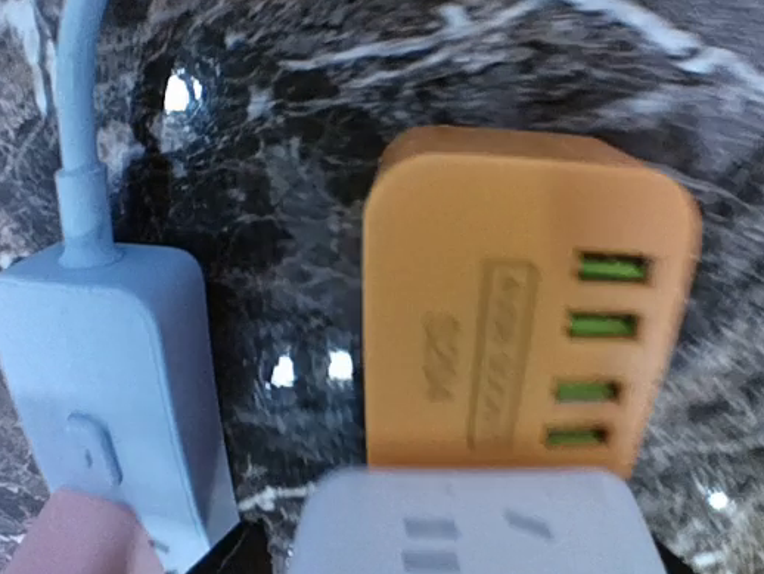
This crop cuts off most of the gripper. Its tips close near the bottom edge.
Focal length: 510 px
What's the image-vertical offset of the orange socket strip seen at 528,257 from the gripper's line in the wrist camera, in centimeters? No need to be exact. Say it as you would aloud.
six centimetres up
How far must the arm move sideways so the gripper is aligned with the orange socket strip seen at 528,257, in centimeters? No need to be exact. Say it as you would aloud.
one centimetre to the right
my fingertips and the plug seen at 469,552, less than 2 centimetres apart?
no
